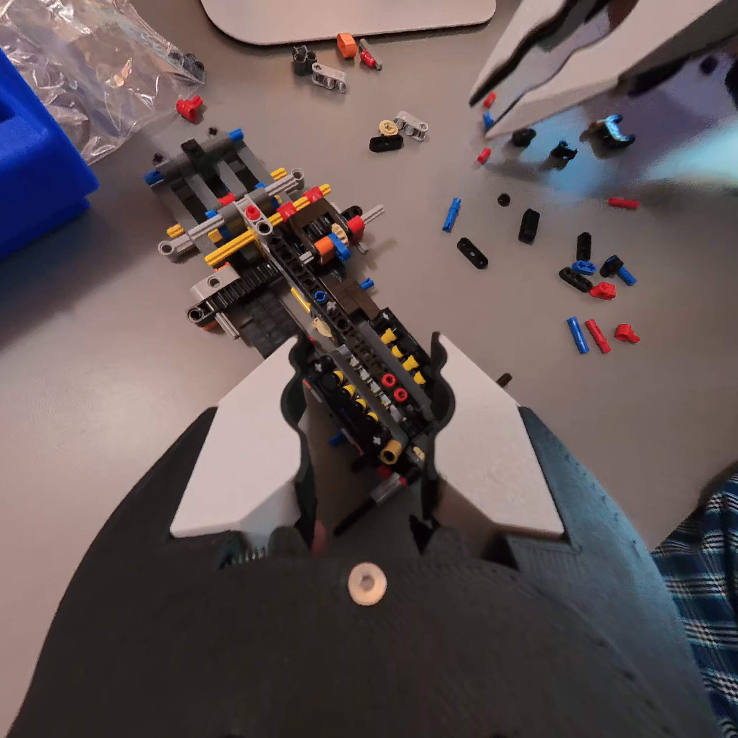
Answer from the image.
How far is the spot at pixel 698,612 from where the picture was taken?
That's 6.4 in.
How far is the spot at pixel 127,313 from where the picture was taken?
That's 6.0 in.
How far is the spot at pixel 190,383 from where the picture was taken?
That's 6.0 in.
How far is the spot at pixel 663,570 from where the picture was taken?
That's 7.1 in.
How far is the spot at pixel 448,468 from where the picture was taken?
That's 2.9 in.
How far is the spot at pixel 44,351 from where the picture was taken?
That's 5.6 in.
